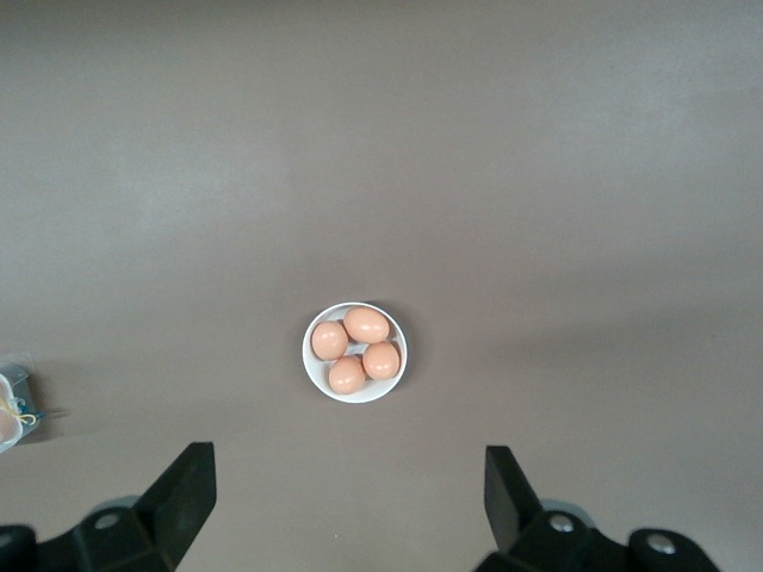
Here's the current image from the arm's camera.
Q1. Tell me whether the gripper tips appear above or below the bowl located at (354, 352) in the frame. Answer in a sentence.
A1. In the frame, the gripper tips are below the bowl located at (354, 352).

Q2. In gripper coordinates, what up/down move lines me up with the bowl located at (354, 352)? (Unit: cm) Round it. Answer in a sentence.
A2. Shift 6 centimeters down.

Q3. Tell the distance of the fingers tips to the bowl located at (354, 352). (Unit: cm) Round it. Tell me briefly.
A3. Around 39 centimeters to the bowl located at (354, 352).

